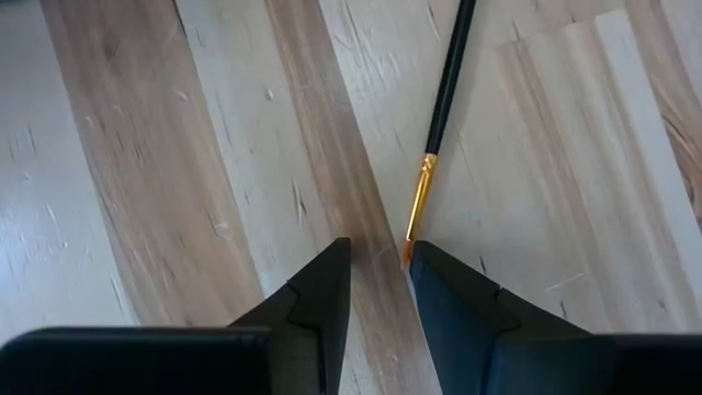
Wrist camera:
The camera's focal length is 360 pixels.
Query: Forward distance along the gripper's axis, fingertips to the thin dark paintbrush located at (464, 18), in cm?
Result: 2.2
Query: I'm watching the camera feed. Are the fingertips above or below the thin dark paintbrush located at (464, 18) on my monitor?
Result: below
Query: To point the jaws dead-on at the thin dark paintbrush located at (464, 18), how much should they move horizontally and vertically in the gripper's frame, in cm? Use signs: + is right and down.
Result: [2.3, -7.1]
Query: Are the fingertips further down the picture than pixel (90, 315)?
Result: no
